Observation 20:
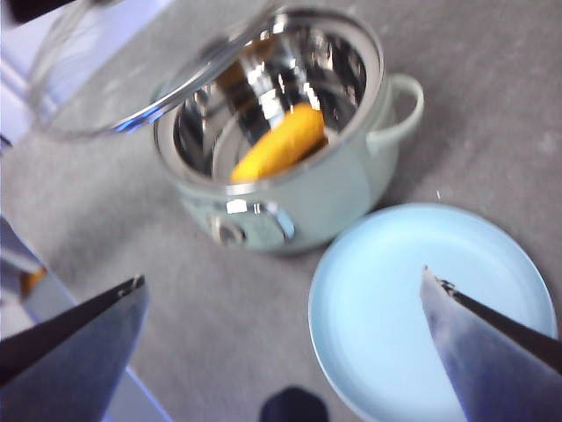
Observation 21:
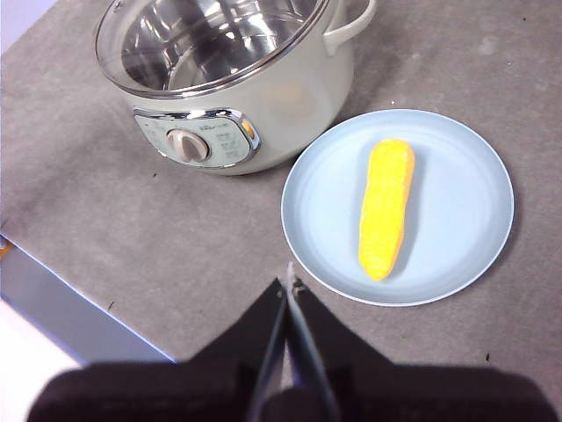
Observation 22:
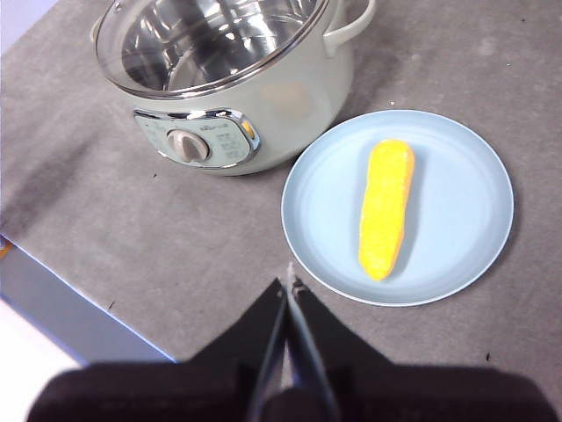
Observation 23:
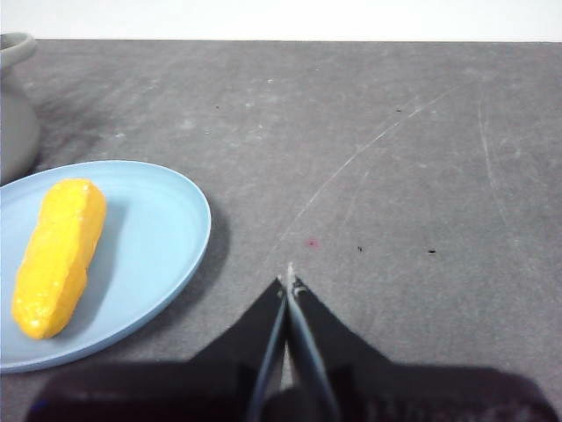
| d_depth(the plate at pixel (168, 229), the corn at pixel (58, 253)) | 66 mm |
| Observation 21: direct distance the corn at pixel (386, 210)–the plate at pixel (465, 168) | 96 mm |
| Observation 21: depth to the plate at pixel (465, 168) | 369 mm |
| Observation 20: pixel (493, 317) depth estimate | 102 mm |
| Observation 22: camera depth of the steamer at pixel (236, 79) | 321 mm |
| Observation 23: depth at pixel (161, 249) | 293 mm |
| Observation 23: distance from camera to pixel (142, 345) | 235 mm |
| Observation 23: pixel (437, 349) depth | 230 mm |
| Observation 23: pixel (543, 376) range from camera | 215 mm |
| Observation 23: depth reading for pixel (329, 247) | 297 mm |
